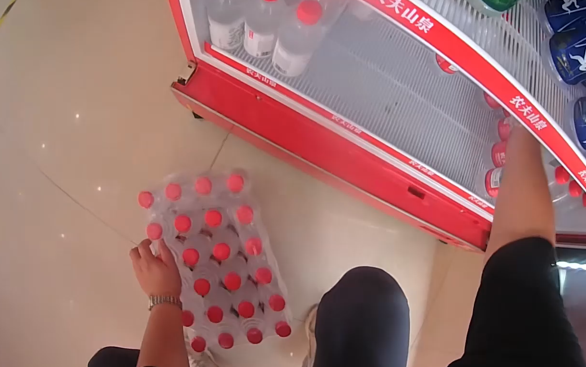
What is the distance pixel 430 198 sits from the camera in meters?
0.62

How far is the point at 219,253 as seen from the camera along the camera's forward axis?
1.788 ft

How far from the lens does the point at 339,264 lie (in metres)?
0.83

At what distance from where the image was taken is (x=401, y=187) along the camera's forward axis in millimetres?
628

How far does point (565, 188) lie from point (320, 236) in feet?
2.07

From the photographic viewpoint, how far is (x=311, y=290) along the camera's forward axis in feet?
2.62

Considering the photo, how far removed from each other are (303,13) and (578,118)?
37.4 centimetres

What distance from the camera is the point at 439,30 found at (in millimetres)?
204

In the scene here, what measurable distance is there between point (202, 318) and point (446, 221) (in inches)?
23.67

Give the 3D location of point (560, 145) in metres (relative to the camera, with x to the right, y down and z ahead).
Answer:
(0.308, -0.036, 0.236)

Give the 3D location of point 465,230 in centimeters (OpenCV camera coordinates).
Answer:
(41.5, 12.6, 63.1)

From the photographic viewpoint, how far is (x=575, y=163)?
245 millimetres

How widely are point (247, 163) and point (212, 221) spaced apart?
30.6cm

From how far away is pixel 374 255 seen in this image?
82.7 cm

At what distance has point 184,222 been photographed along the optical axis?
0.53 meters

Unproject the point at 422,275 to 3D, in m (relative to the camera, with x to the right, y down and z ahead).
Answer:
(0.395, 0.300, 0.837)
